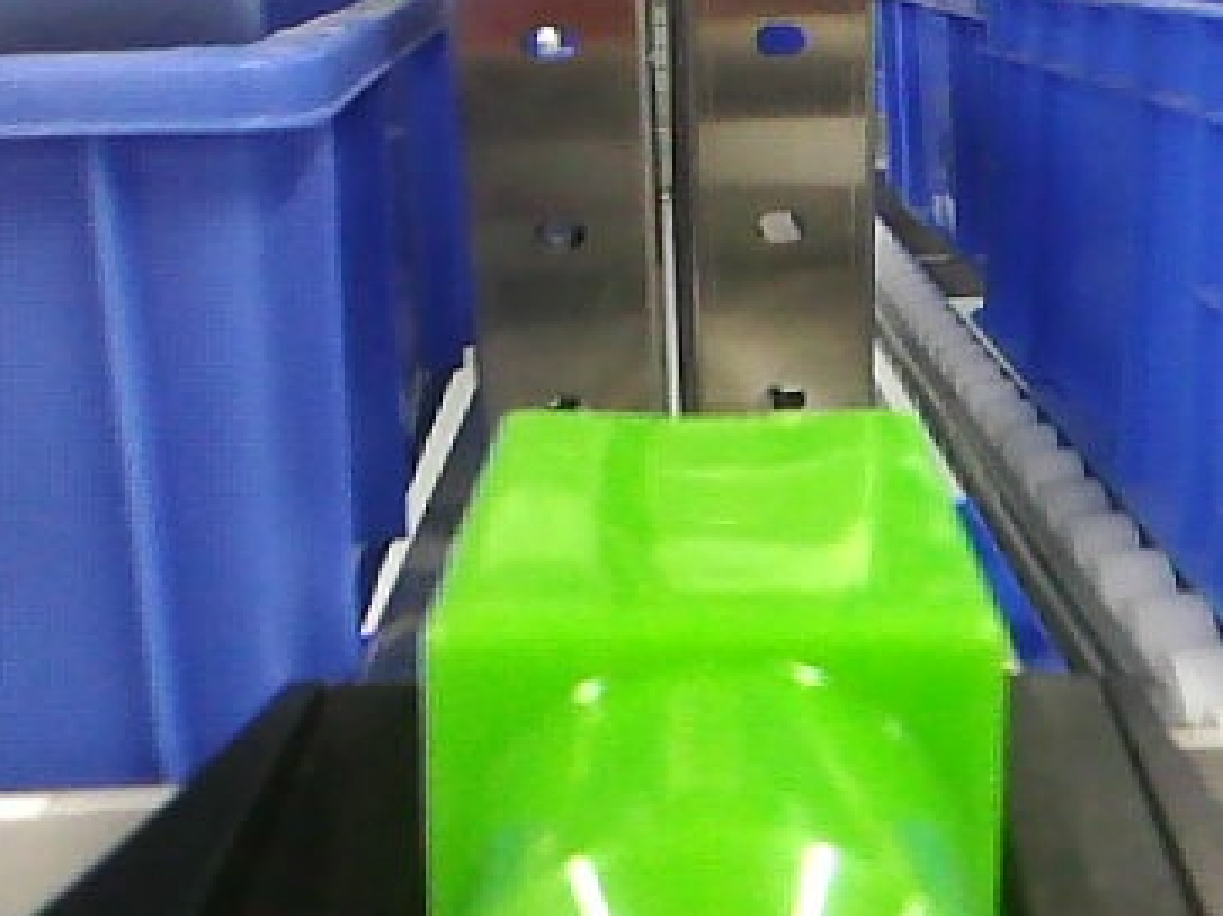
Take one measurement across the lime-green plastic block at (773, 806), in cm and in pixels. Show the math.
Physical size ≈ 3.0 cm
Edges: (430, 806), (1001, 806)
Apparent size = 1001 - 430 = 571 px
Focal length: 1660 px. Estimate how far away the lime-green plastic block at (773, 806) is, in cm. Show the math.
Distance = focal length × physical size / apparent size = 1660 × 3.0 / 571 = 8.7 cm
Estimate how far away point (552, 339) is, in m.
0.417
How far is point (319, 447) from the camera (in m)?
0.359
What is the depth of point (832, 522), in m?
0.099
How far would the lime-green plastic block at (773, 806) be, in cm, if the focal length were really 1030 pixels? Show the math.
Distance = focal length × physical size / apparent size = 1030 × 3.0 / 571 = 5.4 cm
